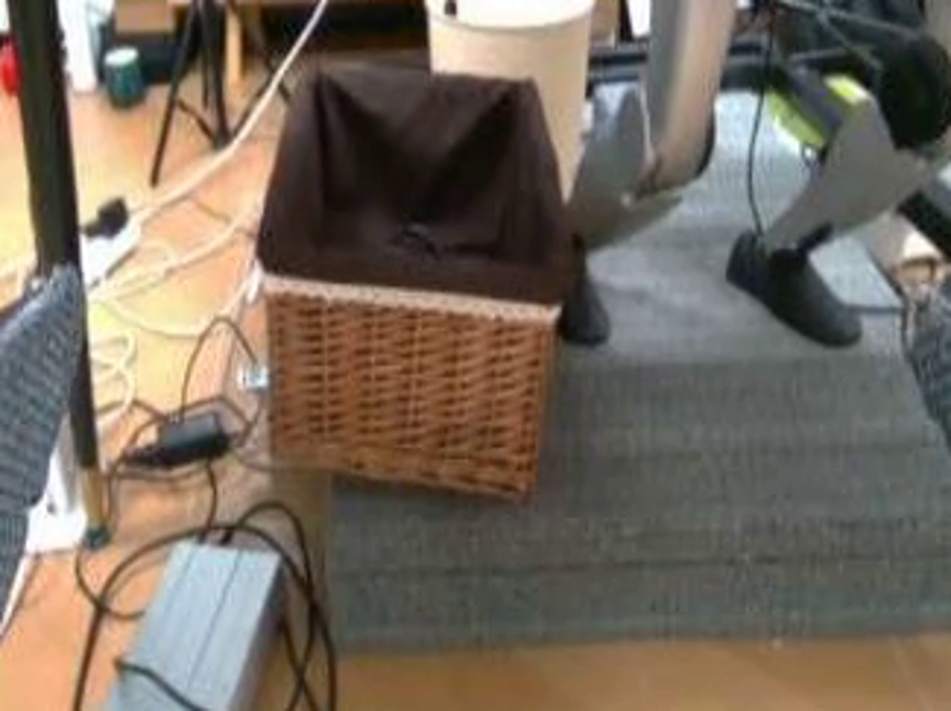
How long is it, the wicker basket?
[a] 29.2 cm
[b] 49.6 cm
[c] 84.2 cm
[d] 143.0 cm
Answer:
[a] 29.2 cm
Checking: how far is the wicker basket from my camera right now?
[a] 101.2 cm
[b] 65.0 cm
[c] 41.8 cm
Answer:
[a] 101.2 cm
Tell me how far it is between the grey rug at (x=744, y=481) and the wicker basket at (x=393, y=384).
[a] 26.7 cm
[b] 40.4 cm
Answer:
[b] 40.4 cm
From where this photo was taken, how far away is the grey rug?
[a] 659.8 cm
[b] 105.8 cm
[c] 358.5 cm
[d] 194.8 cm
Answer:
[b] 105.8 cm
